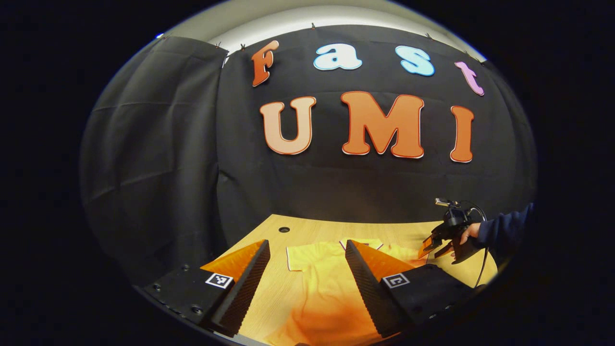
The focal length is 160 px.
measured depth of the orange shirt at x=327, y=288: 0.329 meters.
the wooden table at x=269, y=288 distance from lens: 0.327 meters.
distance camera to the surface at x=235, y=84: 0.739 meters.
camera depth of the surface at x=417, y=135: 0.515 meters.
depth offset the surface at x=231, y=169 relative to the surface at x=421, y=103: 0.325 meters.
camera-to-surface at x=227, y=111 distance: 0.748 meters.
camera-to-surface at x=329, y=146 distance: 0.668 meters.
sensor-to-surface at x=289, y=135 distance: 0.713 meters.
